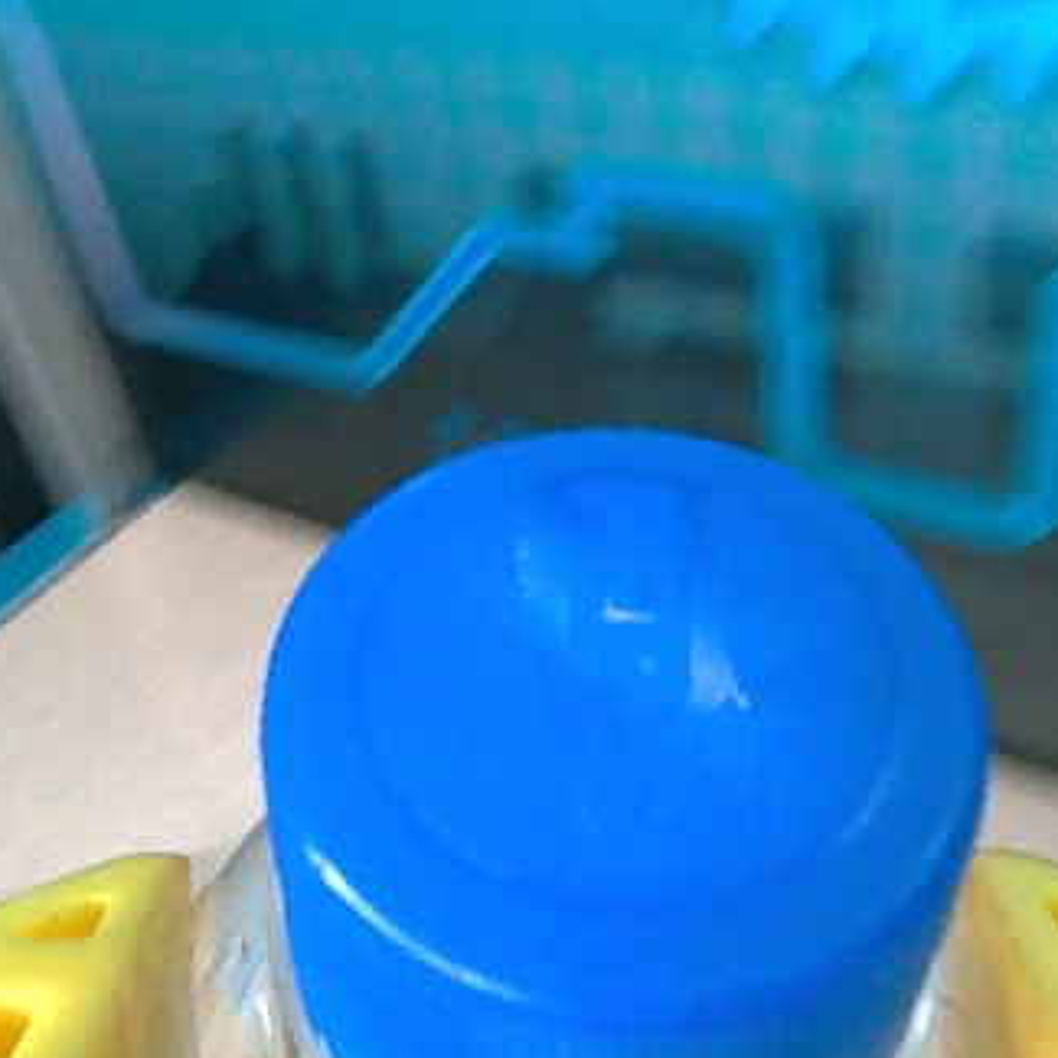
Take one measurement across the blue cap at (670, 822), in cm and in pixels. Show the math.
Real size: about 3.8 cm
Edges: (269, 822), (974, 822)
Size in pixels = 974 - 269 = 705 px
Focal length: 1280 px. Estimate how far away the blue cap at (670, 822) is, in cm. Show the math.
Depth = focal length * real size / size in pixels = 1280 * 3.8 / 705 = 6.9 cm
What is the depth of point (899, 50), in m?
0.47
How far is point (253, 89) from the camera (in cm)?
66.6
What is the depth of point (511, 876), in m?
0.07
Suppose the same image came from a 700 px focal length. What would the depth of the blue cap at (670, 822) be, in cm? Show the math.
Depth = focal length * real size / size in pixels = 700 * 3.8 / 705 = 3.8 cm
